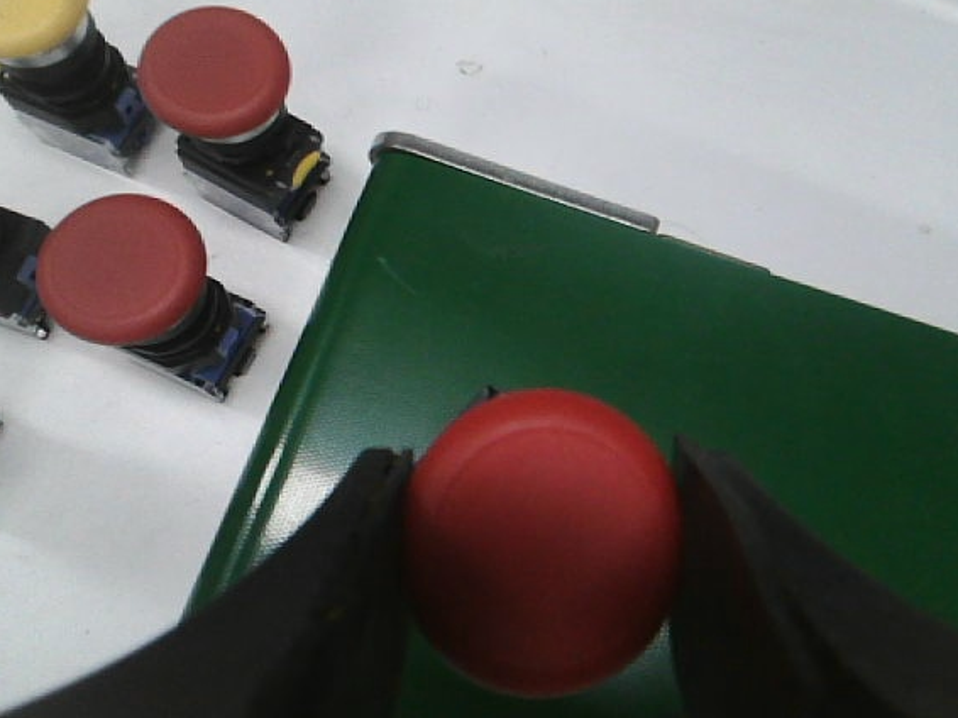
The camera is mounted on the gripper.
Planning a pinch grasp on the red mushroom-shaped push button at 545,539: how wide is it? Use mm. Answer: Approximately 37 millimeters.
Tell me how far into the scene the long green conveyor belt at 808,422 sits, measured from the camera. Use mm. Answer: Looks like 214 millimeters.
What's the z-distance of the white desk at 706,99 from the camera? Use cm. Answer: 32.2 centimeters or so.
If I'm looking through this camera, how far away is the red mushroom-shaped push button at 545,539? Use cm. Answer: About 11.0 centimeters from the camera.
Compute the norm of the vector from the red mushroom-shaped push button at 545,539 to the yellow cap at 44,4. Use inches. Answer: About 8.0 inches.
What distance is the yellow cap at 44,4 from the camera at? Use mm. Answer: The camera is 218 millimeters from the yellow cap at 44,4.
